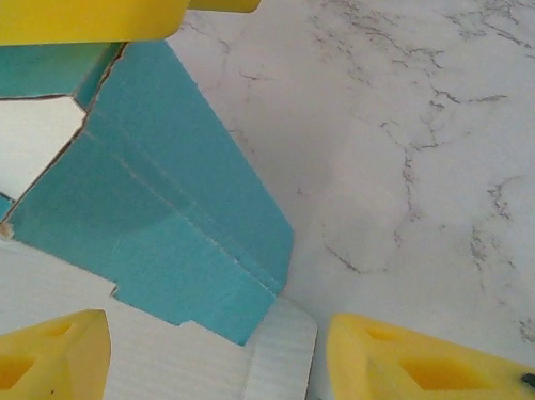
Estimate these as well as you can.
Please estimate how far the paper box at [89, 154] lies ahead of the gripper tips along its pointing axis. Use a full sentence.
=> The axial distance from the jaws to the paper box at [89, 154] is 0.008 m.
distance left right from fingers to the paper box at [89, 154]? Use a full sentence.
=> The TCP must translate sideways to align with the paper box at [89, 154], by 0.026 m left.
